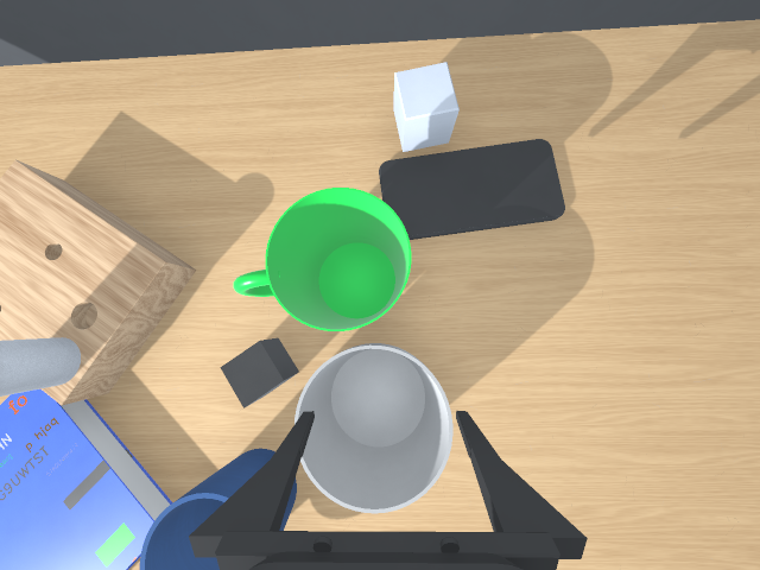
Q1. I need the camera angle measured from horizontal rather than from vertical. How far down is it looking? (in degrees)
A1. 82 deg

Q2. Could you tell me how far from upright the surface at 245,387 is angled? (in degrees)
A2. 90 deg

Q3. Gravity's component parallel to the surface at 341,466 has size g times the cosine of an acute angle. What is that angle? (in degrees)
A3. 5 deg

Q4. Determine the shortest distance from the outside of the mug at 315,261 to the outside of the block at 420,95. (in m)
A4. 0.092 metres

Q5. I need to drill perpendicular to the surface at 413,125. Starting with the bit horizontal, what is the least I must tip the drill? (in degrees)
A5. 1 deg

